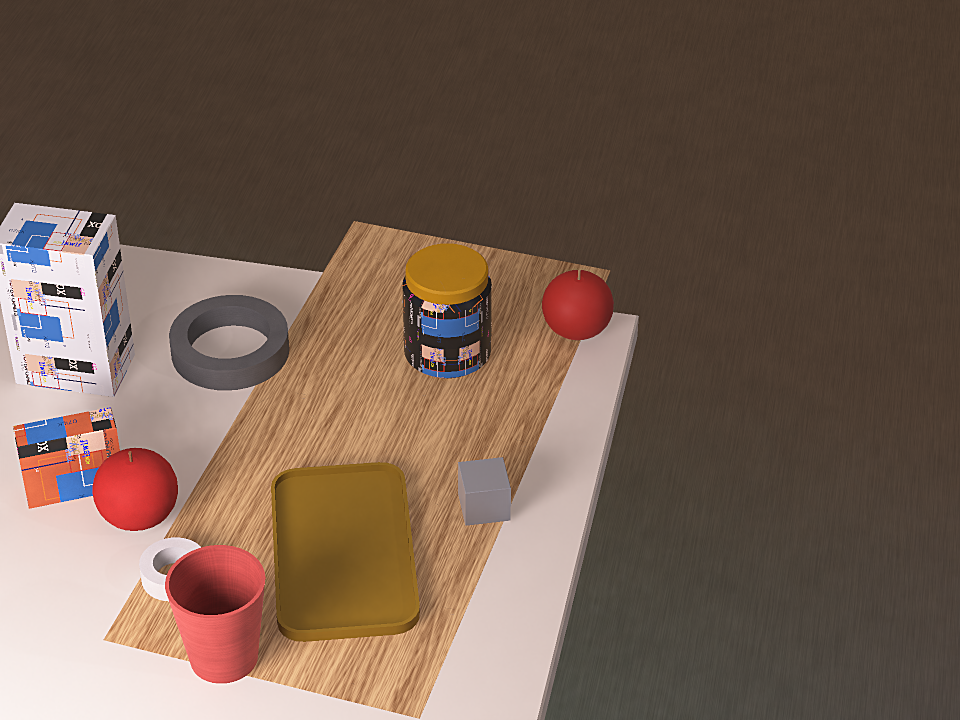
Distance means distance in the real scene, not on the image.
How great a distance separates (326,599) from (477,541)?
141 mm

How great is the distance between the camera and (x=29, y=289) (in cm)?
178.7

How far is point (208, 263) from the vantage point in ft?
6.573

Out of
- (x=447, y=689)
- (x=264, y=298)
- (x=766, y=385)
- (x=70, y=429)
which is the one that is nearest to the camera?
(x=447, y=689)

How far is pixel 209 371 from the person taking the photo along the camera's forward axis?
1.848 metres

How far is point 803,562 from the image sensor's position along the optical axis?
266.7cm

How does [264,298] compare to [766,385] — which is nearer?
[264,298]

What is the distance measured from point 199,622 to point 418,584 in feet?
0.703

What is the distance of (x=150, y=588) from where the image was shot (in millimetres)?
1662

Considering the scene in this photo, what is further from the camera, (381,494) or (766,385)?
(766,385)

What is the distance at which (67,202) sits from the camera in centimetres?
326.1

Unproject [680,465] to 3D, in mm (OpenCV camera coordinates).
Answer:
(275, 145, 2806)

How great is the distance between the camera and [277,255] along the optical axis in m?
3.159

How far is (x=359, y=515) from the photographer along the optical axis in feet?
5.693

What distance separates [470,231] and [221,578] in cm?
165.7

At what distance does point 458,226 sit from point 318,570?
62.26 inches

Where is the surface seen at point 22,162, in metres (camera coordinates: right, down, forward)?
(-0.748, -0.323, 3.345)
